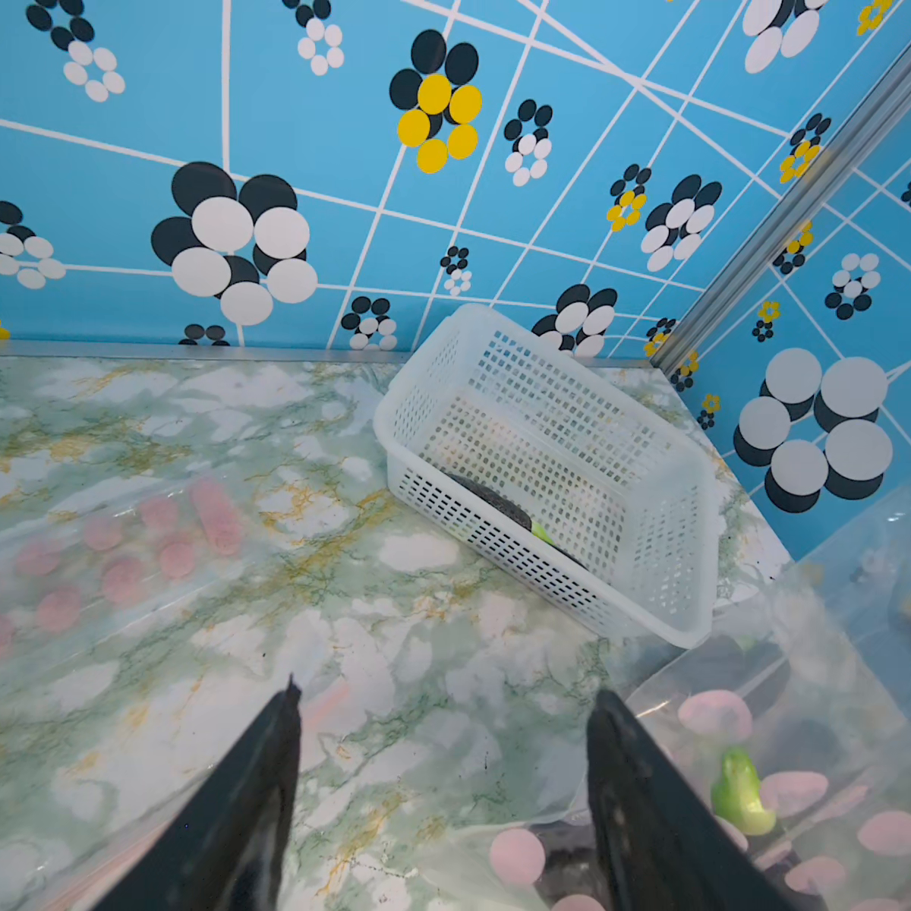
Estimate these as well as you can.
Tell me the width of the white basket in the real world. Measure in cm.
Answer:
35.8
What distance is the white basket from the camera at, in cm?
Answer:
66.8
